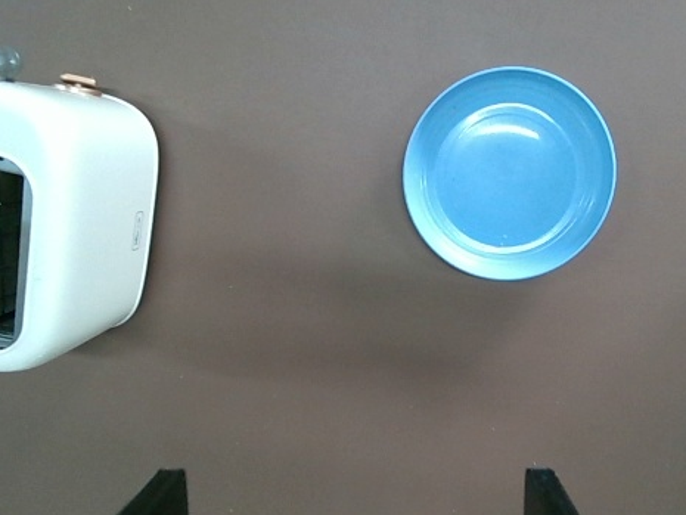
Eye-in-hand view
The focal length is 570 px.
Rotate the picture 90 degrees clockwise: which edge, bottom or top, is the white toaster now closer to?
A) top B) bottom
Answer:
A
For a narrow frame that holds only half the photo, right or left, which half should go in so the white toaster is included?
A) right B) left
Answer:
B
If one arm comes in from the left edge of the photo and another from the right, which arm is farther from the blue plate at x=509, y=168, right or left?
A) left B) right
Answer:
A
